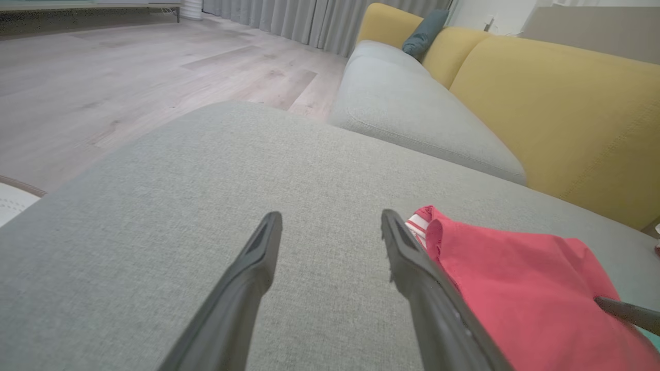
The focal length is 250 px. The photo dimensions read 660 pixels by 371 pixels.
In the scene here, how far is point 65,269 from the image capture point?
163mm

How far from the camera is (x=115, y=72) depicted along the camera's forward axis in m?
1.232

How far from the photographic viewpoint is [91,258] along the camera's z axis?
172mm

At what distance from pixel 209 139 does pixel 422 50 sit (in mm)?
2377

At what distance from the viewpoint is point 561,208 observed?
427mm

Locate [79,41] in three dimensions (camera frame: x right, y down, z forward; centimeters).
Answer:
(-152.1, -94.2, 142.7)

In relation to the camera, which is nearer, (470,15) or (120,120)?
(120,120)

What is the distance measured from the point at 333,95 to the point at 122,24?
179.6cm

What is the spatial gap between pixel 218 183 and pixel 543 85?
1.021m

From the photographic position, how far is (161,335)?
0.495ft

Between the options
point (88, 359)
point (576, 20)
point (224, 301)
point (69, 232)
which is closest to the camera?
point (224, 301)

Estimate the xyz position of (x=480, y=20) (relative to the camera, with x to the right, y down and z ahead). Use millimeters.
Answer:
(1277, -1500, 2066)

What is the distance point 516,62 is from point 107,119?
1.589 meters

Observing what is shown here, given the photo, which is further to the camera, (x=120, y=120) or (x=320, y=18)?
(x=320, y=18)

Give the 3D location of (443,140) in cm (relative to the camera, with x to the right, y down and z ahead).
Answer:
(29.5, -14.7, 65.5)

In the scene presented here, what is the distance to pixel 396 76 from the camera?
1.094 m

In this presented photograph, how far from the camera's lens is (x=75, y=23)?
65.46 inches

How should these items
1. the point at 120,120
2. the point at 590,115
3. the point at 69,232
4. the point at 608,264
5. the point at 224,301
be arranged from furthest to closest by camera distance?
the point at 120,120 → the point at 590,115 → the point at 608,264 → the point at 69,232 → the point at 224,301

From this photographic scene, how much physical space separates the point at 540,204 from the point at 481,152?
0.291m

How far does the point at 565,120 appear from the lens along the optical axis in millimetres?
665

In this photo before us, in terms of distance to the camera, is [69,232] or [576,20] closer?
[69,232]

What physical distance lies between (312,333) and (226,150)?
232 mm

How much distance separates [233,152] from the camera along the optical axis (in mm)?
306
